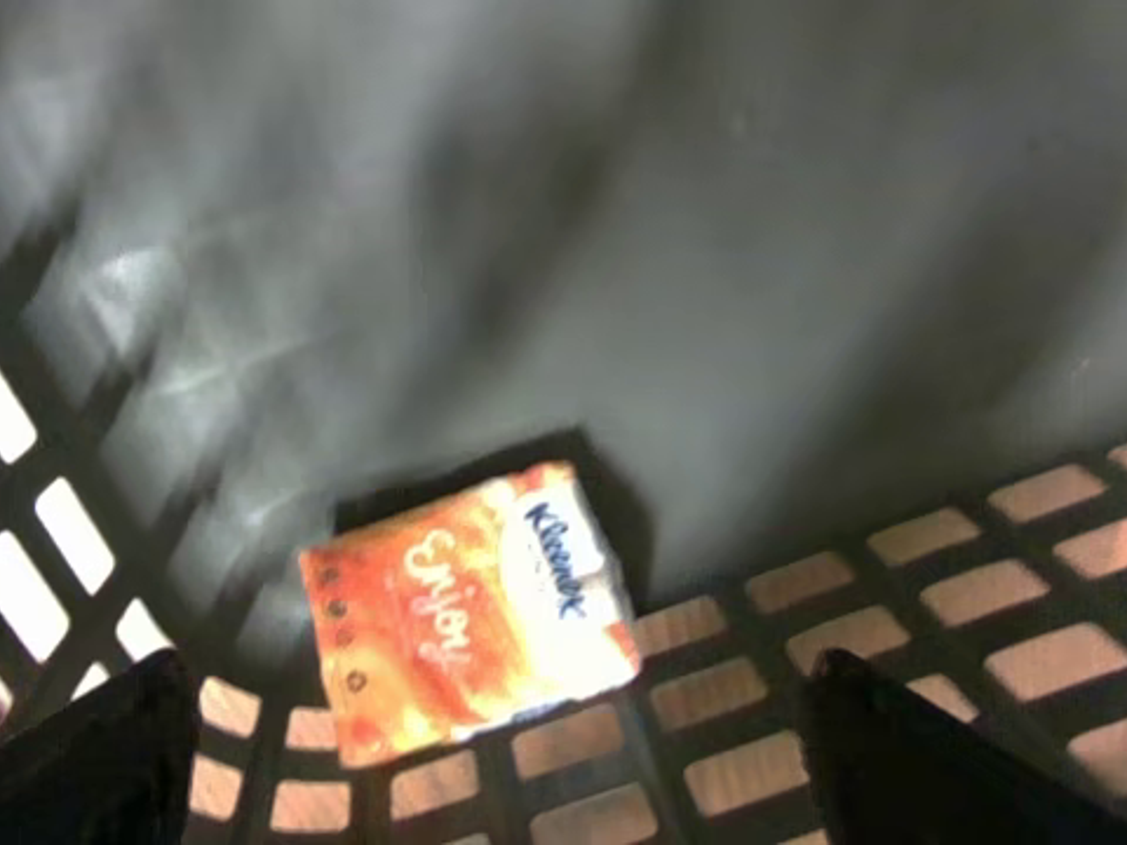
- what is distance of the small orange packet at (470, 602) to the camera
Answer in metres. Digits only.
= 0.185
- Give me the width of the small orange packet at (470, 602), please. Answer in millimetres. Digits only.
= 75
